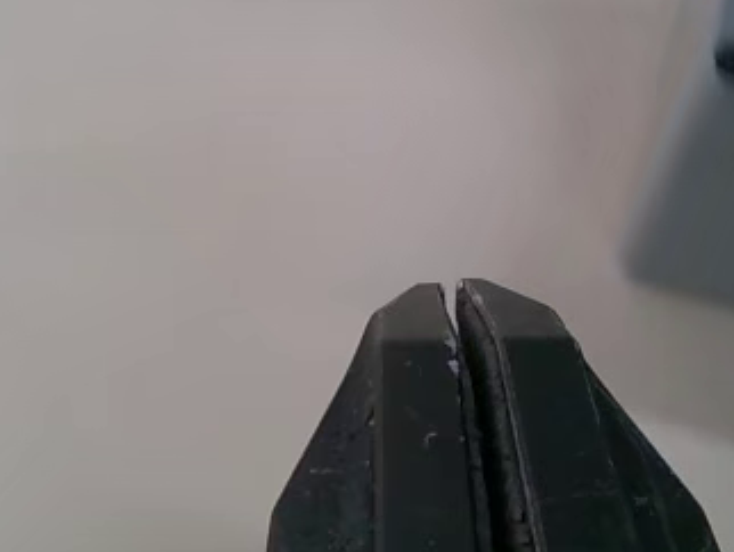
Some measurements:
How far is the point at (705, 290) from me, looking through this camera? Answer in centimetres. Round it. About 16 cm.
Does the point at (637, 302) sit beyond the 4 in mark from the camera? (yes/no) Yes.
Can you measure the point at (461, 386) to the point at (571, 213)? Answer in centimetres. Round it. About 10 cm.
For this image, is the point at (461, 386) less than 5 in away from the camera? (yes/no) Yes.
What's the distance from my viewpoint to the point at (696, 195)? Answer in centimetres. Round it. About 14 cm.
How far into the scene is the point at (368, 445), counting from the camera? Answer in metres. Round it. About 0.07 m.
